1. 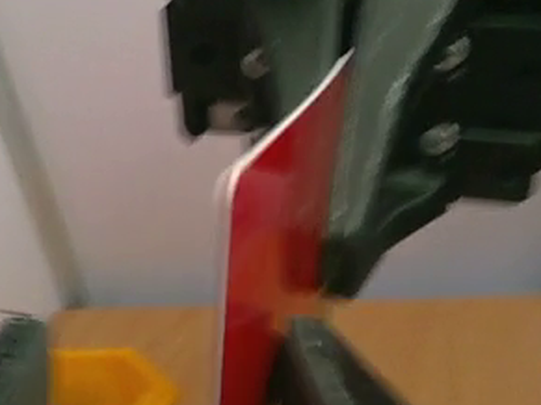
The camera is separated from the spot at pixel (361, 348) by 32.0 inches.
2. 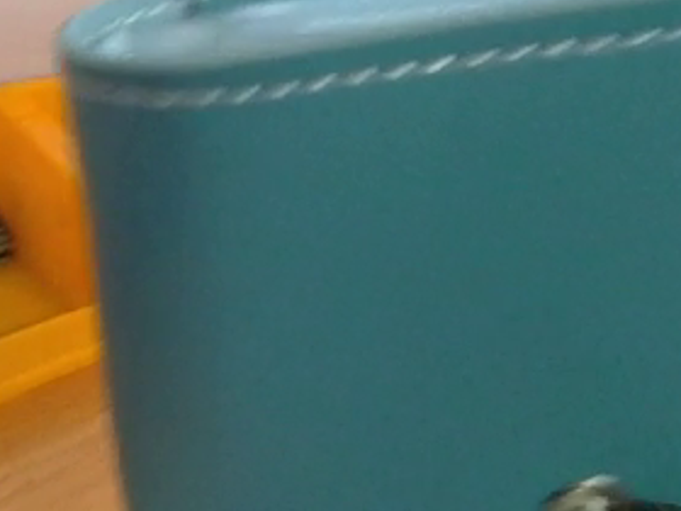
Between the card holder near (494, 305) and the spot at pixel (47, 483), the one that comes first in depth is the card holder near (494, 305).
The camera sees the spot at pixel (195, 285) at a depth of 3.0 inches.
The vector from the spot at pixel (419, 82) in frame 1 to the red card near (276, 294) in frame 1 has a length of 2.5 inches.
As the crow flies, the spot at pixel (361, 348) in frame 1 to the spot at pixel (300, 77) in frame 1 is 27.6 inches.
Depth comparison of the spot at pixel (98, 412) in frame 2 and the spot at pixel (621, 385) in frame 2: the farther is the spot at pixel (98, 412) in frame 2.
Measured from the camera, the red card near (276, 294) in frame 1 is 3.9 inches away.
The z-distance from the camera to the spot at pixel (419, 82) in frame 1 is 5.7 inches.
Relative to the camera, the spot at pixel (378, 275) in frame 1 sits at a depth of 36.3 inches.
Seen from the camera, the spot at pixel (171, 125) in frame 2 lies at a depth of 2.7 inches.
